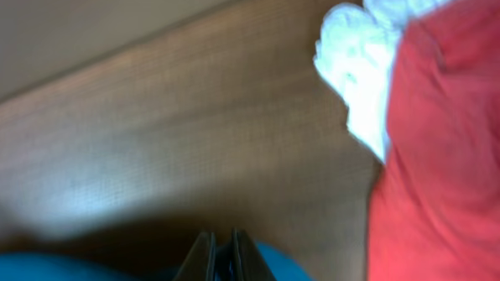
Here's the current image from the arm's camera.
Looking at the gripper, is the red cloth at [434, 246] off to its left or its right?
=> Right.
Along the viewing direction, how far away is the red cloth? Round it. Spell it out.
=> Twenty-six centimetres.
